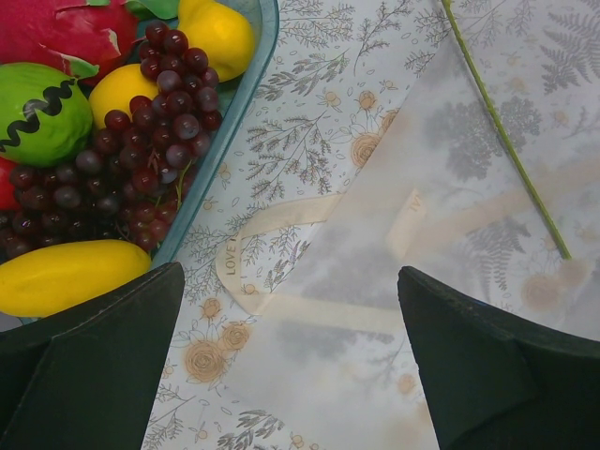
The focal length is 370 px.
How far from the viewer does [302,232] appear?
38.6 centimetres

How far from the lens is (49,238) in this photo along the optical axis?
0.305 meters

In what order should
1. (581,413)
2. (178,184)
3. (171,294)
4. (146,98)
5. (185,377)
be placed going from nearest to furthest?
(581,413) → (171,294) → (146,98) → (178,184) → (185,377)

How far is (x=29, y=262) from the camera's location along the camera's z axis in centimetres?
27.5

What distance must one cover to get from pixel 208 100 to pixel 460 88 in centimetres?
26.9

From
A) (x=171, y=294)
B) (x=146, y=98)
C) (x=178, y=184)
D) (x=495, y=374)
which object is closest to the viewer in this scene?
(x=495, y=374)

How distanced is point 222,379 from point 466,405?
13.13 inches

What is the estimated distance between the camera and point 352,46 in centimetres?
39.1

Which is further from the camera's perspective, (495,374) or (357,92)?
(357,92)

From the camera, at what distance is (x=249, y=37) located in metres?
0.330

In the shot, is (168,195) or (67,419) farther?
(168,195)

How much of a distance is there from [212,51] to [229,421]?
1.193ft

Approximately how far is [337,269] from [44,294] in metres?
0.260

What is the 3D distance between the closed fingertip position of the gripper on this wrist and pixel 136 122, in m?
0.221

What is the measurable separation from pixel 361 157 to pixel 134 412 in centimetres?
33.3

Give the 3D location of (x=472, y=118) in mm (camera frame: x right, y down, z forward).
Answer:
(194, -118, 392)

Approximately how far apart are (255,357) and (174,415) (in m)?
0.104

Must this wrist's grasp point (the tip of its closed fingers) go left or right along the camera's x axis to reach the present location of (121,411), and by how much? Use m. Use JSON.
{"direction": "left", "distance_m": 0.045}

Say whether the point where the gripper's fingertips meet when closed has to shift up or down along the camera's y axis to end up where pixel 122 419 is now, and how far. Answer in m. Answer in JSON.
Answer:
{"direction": "down", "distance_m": 0.034}

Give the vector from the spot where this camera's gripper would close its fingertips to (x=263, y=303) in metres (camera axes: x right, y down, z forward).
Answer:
(-0.029, 0.060, 0.235)

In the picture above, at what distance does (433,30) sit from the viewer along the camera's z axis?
39.3 cm

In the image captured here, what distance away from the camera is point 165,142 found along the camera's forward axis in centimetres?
30.0

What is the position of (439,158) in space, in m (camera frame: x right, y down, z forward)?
(0.156, -0.074, 0.391)

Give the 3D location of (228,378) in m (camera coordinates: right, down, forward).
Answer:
(-0.067, 0.157, 0.383)

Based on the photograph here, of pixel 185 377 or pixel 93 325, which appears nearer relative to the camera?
pixel 93 325

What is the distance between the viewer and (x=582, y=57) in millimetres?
396

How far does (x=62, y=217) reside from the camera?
0.984 feet
